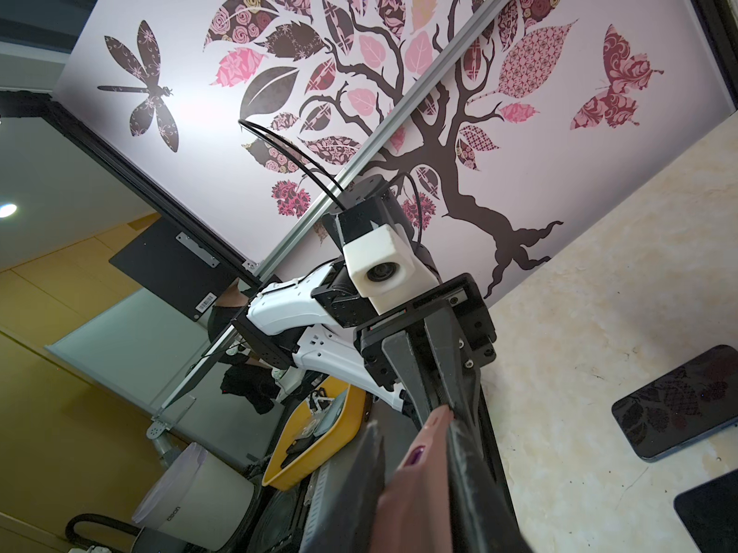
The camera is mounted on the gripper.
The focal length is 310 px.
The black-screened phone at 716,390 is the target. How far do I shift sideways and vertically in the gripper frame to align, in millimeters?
326 millimeters right; 177 millimeters down.
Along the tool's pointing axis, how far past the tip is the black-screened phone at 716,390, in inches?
6.9 inches.
